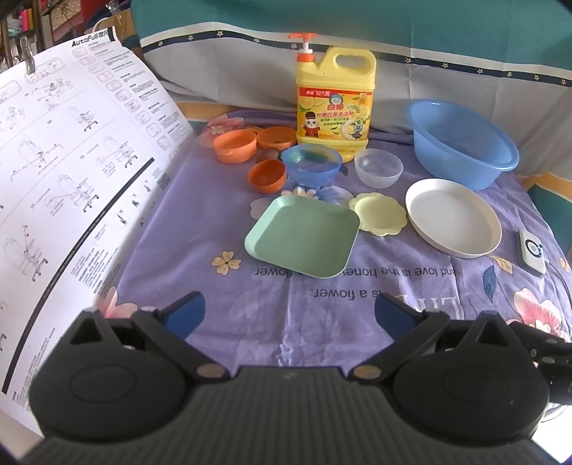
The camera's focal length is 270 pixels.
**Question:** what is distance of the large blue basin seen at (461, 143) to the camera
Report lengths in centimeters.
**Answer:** about 56 centimeters

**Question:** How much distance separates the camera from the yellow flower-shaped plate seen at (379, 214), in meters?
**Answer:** about 0.41 meters

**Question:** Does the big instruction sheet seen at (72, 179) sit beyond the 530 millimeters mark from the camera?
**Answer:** no

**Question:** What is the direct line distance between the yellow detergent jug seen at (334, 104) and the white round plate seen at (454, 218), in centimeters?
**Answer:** about 30 centimeters

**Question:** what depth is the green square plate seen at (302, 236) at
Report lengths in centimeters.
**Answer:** about 39 centimeters

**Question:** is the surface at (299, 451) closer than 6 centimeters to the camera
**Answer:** yes

